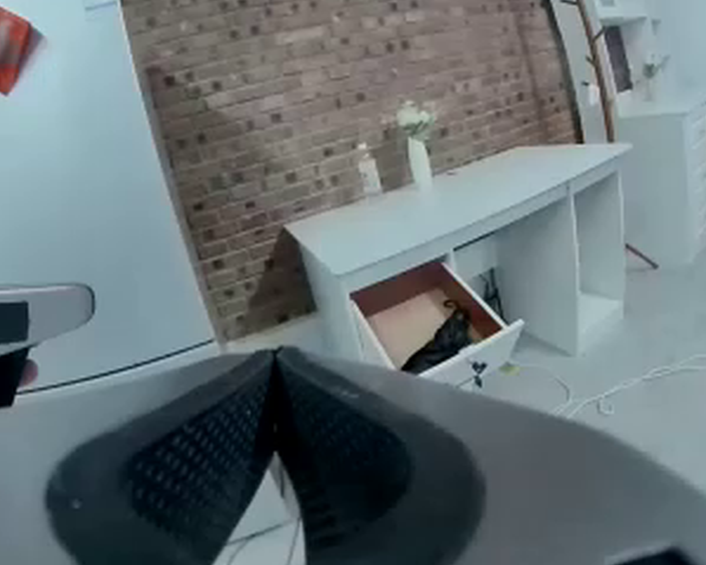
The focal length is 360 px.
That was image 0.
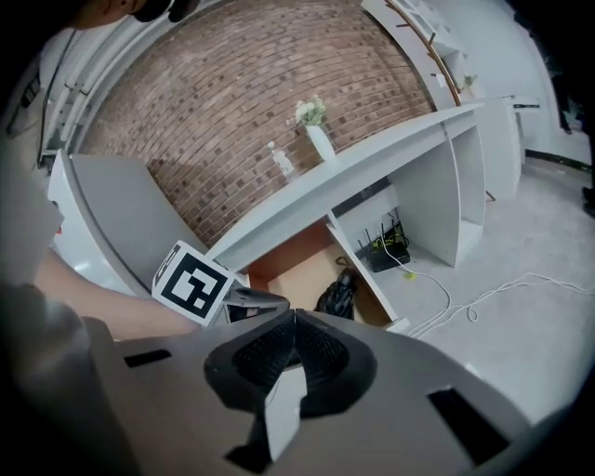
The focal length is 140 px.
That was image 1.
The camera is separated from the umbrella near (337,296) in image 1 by 0.30 m.
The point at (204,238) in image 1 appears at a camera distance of 0.84 m.
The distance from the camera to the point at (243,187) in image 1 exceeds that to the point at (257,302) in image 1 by 0.59 m.
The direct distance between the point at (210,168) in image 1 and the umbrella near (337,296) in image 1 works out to 0.89 m.
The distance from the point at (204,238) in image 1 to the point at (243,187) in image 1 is 0.43 m.
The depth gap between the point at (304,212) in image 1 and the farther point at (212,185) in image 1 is 0.41 m.
